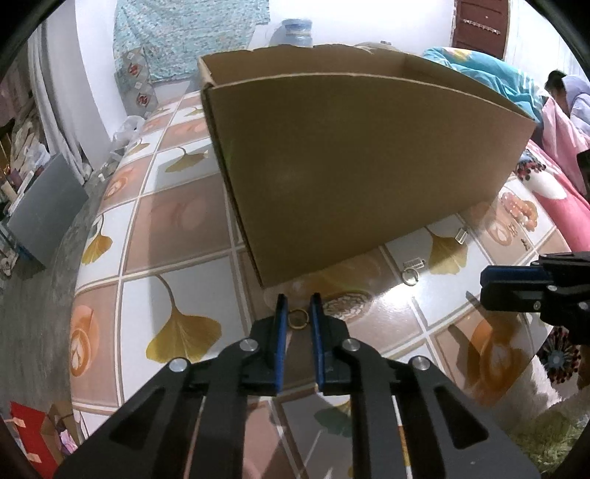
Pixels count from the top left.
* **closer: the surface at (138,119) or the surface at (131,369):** The surface at (131,369)
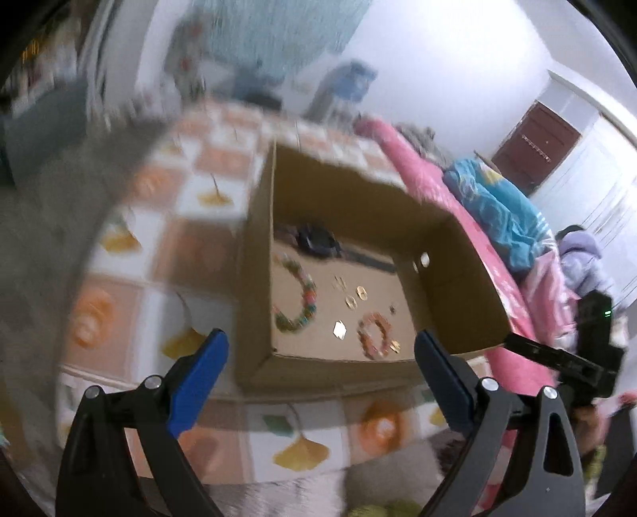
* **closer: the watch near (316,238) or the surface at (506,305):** The watch near (316,238)
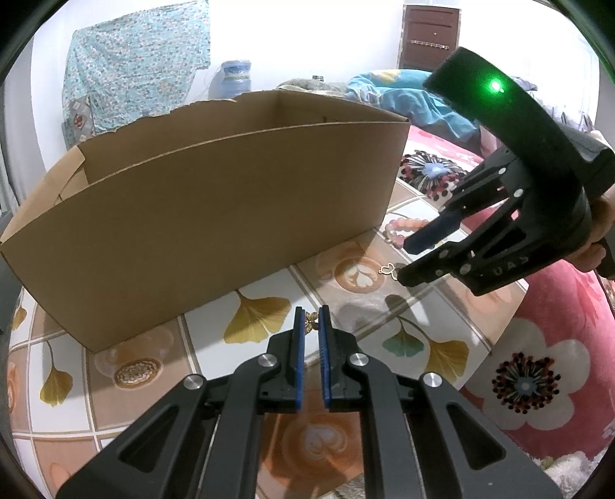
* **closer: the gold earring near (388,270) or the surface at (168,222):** The surface at (168,222)
